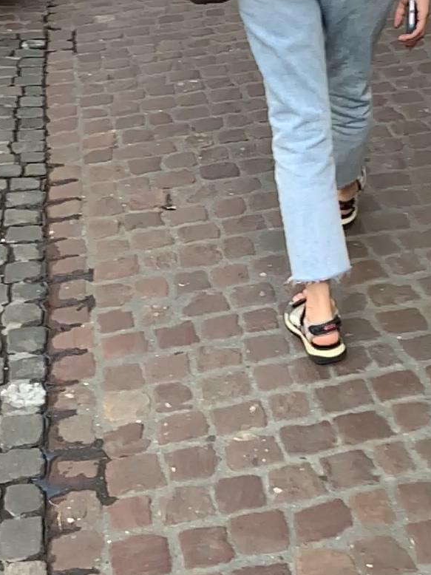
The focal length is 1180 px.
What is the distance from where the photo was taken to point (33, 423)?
2451 mm

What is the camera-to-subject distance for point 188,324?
272 centimetres

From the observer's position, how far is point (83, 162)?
3.50 metres

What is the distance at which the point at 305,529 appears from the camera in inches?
83.8

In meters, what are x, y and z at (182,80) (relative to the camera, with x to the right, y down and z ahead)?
(-0.11, -0.72, 4.05)

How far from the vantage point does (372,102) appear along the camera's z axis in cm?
376

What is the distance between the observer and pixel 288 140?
2.40m

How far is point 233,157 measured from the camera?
3487 millimetres

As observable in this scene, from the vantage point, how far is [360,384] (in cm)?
247

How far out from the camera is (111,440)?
239 centimetres
